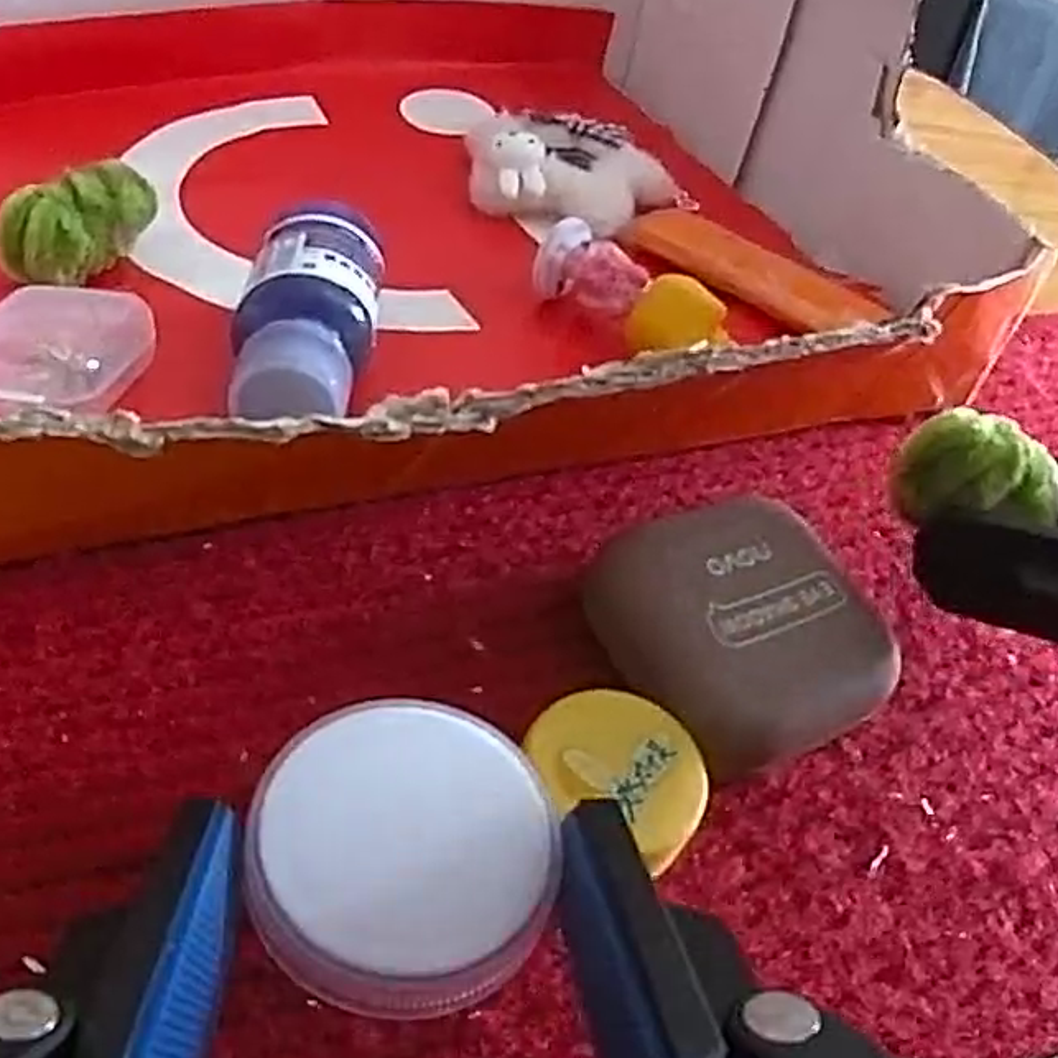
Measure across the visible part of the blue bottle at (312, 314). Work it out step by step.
Actual size: about 2.6 cm
Edges: (237, 307), (376, 320)
Size in the image = sqrt((376 - 237)^2 + (320 - 307)^2) = 140 px
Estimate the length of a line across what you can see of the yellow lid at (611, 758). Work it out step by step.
Actual size: about 2.9 cm
Edges: (545, 710), (701, 823)
Size in the image = sqrt((701 - 545)^2 + (823 - 710)^2) = 193 px
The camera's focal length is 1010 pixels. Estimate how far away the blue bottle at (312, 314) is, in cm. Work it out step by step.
Distance = focal length * actual size / size in the image = 1010 * 2.6 / 140 = 18.8 cm
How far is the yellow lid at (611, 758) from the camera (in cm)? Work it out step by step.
Distance = focal length * actual size / size in the image = 1010 * 2.9 / 193 = 15.2 cm
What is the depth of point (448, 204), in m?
0.266
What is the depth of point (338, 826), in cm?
11.7
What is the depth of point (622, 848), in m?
0.104
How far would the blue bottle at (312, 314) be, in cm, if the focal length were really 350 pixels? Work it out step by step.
Distance = focal length * actual size / size in the image = 350 * 2.6 / 140 = 6.5 cm
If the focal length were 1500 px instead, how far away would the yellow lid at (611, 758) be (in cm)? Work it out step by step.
Distance = focal length * actual size / size in the image = 1500 * 2.9 / 193 = 22.5 cm
